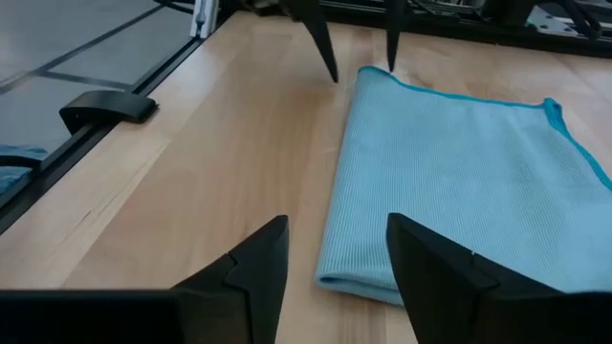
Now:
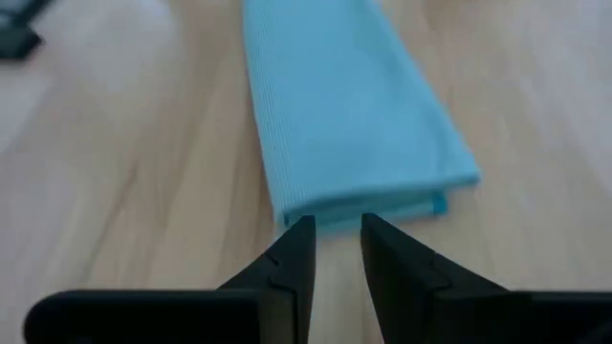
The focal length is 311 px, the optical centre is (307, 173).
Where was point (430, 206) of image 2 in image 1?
hidden
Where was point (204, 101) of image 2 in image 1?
[303, 172]
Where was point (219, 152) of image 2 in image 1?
[323, 220]
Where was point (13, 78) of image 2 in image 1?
[135, 136]
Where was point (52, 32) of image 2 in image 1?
[165, 101]
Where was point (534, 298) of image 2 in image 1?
on the gripper
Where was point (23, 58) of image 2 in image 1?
[142, 121]
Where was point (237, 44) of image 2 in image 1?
[325, 126]
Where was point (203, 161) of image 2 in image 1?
[309, 226]
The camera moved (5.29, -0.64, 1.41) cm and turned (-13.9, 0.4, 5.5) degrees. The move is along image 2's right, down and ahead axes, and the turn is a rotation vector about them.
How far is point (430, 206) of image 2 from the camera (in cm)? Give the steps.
In image 1: hidden, so can't triangulate
Depth by eye ≈ 13.8 cm
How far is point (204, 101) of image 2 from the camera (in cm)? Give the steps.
In image 1: (303, 172)
Lens distortion: small
With the camera's turn undone = (303, 172) rotated by (13.9, -0.4, -5.5) degrees = (297, 96)
Disparity in x = 297 − 204 = 93 px
Pixels from centre = 297 − 307 = -10 px
Depth = (focal length × move right − pixels from centre × move ahead) ÷ disparity = (311 × 5.29 − (-10) × 1.41) ÷ 93 = (1645.19 − (-14.1)) ÷ 93 = 1659.29 ÷ 93 = 17.8 cm
